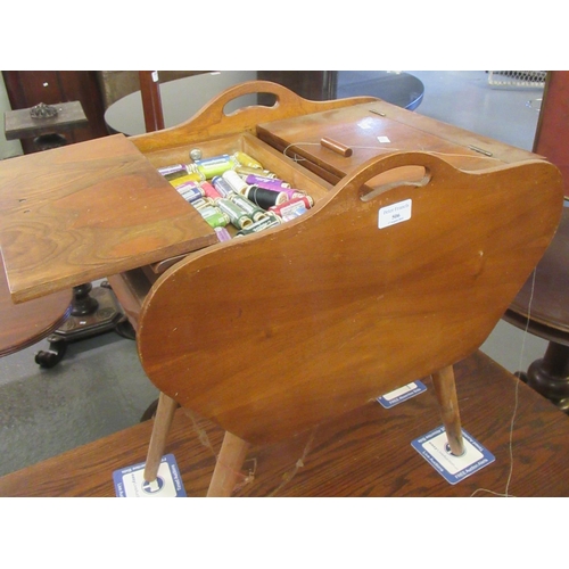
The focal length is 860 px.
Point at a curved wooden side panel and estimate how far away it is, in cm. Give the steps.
Location: (346, 296)
Opposite edges: (155, 381), (561, 200)
Span in pixels = √((561 - 155)² + (381 - 200)²) = 445 px
Real span ≈ 45.4 cm
Distance from the camera = focal length × real span / span in pixels = 860 × 45.4 / 445 = 87.7 cm
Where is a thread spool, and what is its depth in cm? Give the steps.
Location: (265, 197)
Opposite edges: (245, 194), (287, 200)
Span in pixels = √((287 - 245)² + (200 - 194)²) = 42 px
Real span ≈ 5.1 cm
Distance from the camera = focal length × real span / span in pixels = 860 × 5.1 / 42 = 104.4 cm
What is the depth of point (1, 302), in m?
1.225
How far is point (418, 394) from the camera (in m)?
1.253
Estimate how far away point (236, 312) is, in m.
0.821
